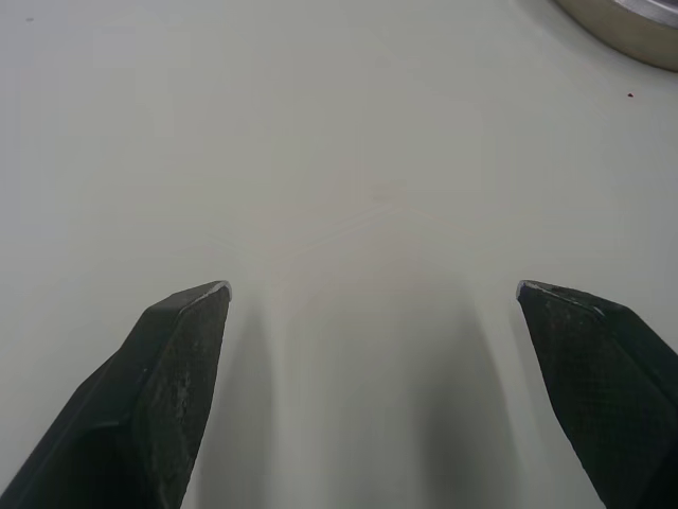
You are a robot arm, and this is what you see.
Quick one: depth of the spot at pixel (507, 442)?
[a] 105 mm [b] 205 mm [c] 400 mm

[a]

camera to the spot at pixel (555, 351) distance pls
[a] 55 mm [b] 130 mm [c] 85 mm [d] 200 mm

[c]

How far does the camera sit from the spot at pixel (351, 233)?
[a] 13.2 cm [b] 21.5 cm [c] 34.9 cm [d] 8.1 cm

[a]

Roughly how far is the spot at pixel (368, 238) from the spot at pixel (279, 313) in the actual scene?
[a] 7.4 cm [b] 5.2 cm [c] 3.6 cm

[c]

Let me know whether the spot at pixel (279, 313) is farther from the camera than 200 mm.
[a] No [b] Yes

[a]

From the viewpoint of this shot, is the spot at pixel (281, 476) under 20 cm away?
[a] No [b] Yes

[b]

